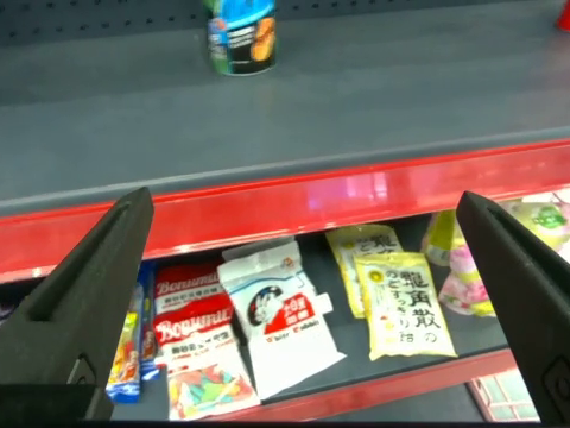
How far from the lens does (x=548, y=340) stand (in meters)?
0.088

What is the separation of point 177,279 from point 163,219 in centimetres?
46.2

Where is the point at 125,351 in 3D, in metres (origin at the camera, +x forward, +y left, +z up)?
(0.579, 0.239, -0.207)

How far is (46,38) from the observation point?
44.6 cm

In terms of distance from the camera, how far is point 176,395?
55.1 cm

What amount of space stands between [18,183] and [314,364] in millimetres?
468

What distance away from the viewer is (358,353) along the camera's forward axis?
24.01 inches

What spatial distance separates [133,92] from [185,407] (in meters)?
0.430

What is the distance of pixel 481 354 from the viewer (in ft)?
2.022

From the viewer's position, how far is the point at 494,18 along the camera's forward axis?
0.491 m

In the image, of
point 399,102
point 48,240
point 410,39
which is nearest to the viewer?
point 48,240

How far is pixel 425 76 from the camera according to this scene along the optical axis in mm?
368

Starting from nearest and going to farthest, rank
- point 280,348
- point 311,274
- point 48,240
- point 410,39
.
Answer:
point 48,240, point 410,39, point 280,348, point 311,274

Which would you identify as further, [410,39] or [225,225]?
[410,39]

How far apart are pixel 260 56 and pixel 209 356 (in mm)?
421

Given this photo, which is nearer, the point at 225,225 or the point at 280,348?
the point at 225,225

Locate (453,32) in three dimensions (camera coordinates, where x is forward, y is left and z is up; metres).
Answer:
(0.455, -0.196, 0.210)

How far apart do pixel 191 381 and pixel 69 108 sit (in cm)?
40.4

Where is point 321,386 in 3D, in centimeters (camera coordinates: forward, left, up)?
(57.6, -5.5, -25.8)

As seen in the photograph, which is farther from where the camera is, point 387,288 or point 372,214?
point 387,288

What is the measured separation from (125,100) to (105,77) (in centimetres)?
5.9

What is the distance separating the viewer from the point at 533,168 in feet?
0.957

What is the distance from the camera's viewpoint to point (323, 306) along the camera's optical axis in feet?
2.090
